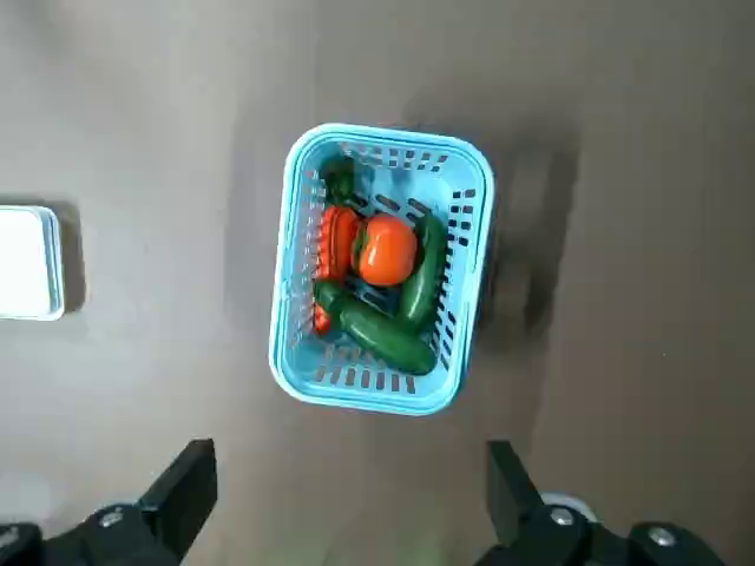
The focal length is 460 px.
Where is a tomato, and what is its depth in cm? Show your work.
Position in the image: (385, 252)
Endpoints: (382, 285), (396, 217)
Apparent span = √((396 - 382)² + (285 - 217)²) = 69 px
Real span ≈ 8.0 cm
Depth = focal length · real span / apparent span = 460 · 8.0 / 69 = 53.3 cm
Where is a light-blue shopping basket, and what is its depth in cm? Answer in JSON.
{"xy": [389, 139], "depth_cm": 42.8}
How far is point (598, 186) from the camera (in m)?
0.57
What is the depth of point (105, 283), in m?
0.60
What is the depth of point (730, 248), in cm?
58.2
